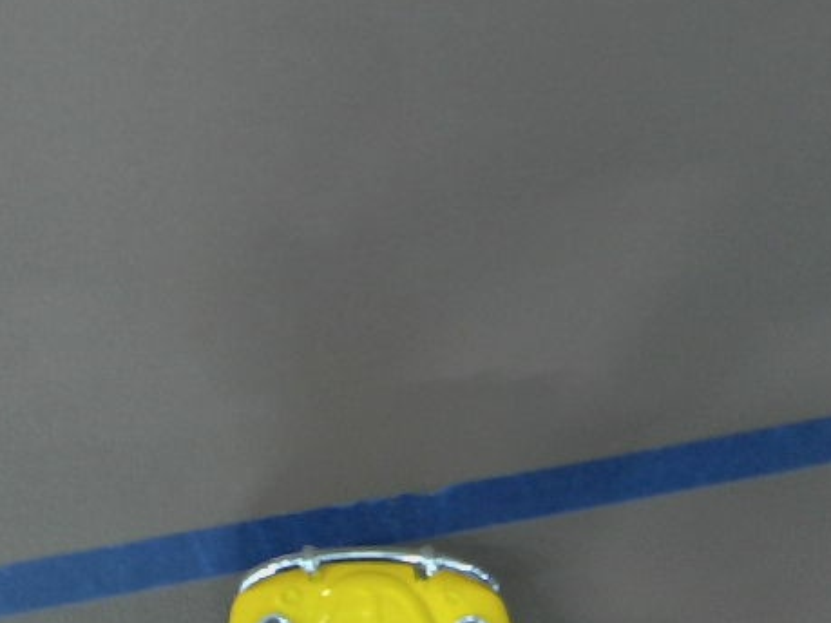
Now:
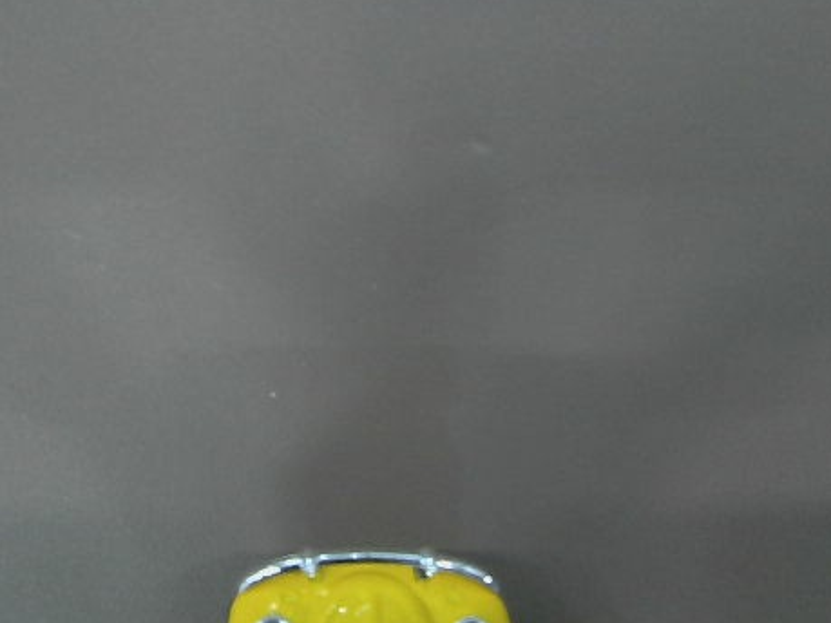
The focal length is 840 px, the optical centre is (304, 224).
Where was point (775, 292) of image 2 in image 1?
out of view
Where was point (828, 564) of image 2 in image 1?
[392, 226]
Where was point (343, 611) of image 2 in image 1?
moved
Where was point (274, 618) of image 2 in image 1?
moved
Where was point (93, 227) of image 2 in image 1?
out of view
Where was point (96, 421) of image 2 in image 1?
out of view
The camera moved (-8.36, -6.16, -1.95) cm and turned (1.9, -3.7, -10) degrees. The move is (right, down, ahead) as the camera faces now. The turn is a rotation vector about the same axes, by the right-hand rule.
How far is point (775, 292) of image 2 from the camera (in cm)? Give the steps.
In image 1: out of view, so can't triangulate
Estimated depth: about 16.8 cm
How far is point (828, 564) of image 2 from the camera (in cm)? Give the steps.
In image 1: (392, 226)
Lens distortion: small
Corrected for the turn = (392, 226) rotated by (-1.9, 3.7, 10) degrees = (443, 274)
Shift in x = 443 - 828 = -385 px
Pixels from centre = 443 - 304 = 139 px
Depth = (focal length * move right - pixels from centre * move ahead) / shift = (840 * (-8.36) - 139 * (-1.95)) / (-385) = (-7022.4 - (-271.05)) / (-385) = -6751.35 / (-385) = 17.5 cm
